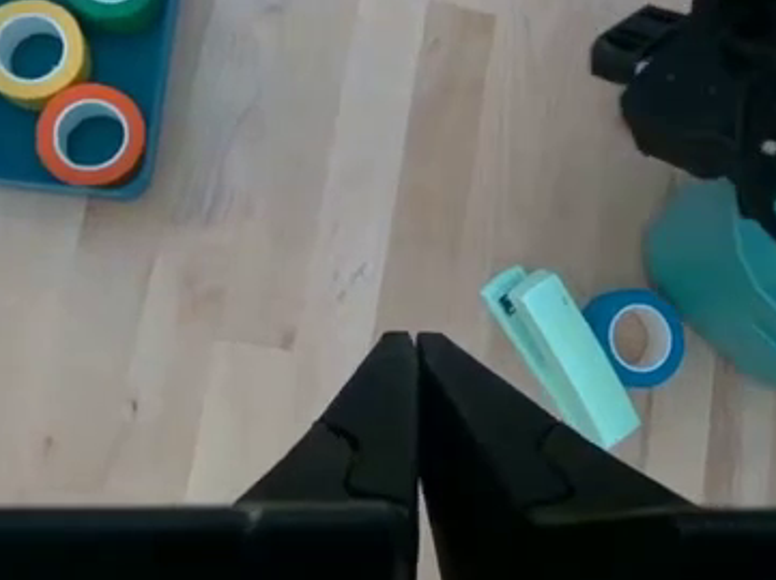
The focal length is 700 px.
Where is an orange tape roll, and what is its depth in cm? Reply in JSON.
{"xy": [89, 99], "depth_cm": 40.6}
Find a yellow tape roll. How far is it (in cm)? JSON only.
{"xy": [26, 20], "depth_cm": 41.0}
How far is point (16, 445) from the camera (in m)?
0.399
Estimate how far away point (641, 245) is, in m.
0.471
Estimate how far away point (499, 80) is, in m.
0.474
